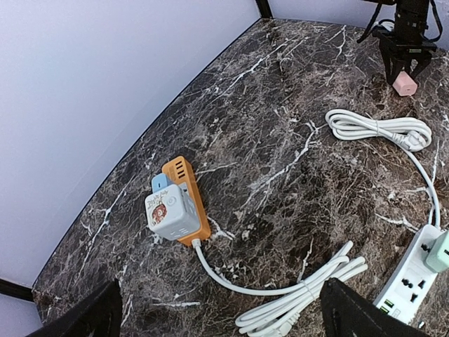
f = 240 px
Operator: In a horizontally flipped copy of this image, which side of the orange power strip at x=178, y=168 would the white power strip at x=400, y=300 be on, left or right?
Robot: Left
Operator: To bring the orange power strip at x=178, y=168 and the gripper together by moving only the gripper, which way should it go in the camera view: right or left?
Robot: Left
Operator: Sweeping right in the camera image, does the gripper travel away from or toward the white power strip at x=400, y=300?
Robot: Toward
